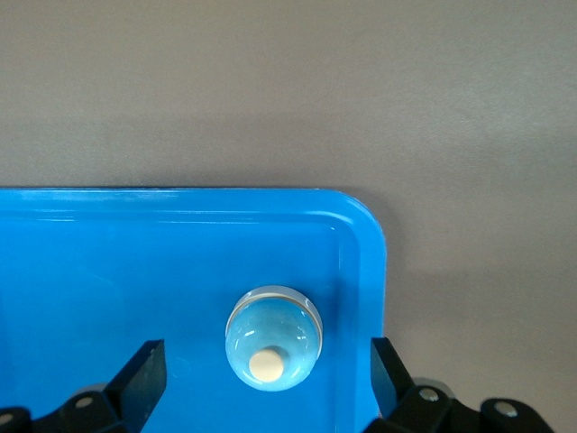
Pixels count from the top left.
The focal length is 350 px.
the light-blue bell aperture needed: 0.059 m
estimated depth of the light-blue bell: 0.201 m
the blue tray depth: 0.241 m
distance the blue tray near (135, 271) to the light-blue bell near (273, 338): 0.111 m
